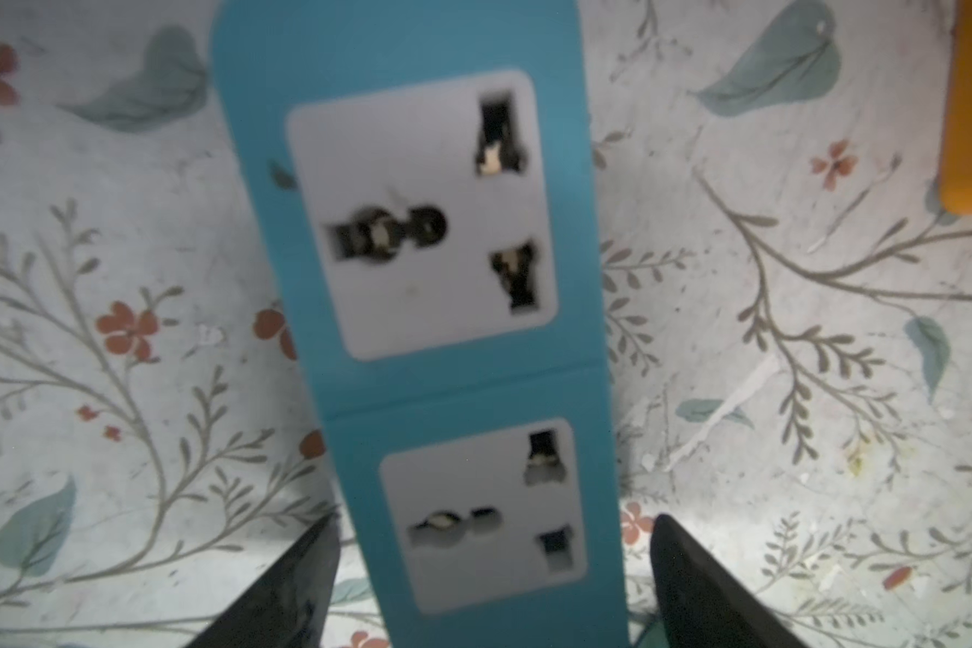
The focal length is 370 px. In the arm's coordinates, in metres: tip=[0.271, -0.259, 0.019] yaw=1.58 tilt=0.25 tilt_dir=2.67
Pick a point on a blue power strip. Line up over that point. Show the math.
Blue power strip: at (451, 351)
Where the gripper would land: (490, 540)
Gap right in the image: about -0.009 m
Gap up in the image: about 0.054 m
Image right, in the arm's axes = (cos(yaw), sin(yaw)) = (cos(1.58), sin(1.58)) = (-0.009, 1.000)
Image up, in the arm's axes = (-sin(yaw), cos(yaw)) = (-1.000, -0.009)
Move = gap right * image right + gap up * image up = -0.009 * (-0.009, 1.000) + 0.054 * (-1.000, -0.009) = (-0.054, -0.009) m
Target = tip + move = (0.271, -0.259) + (-0.054, -0.009) = (0.217, -0.268) m
Length of the move = sqrt((-0.054)^2 + (-0.009)^2) = 0.055 m
Lined up before the move (within 0.02 m)? 0.055 >= 0.02, so no
